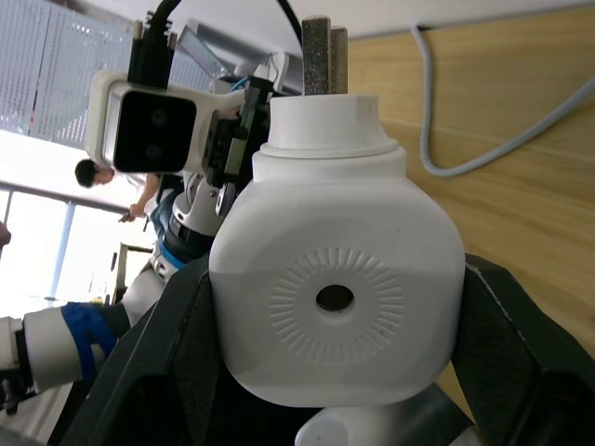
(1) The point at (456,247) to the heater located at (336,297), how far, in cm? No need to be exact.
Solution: Best guess: 3 centimetres.
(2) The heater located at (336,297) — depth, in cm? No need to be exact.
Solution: Looks like 8 centimetres.
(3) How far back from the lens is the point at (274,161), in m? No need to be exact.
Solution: I'd say 0.08 metres.
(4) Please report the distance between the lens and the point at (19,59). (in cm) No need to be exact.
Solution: That's 117 centimetres.
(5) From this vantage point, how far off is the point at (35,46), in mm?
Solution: Its depth is about 1162 millimetres.
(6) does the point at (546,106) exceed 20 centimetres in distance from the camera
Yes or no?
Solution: yes
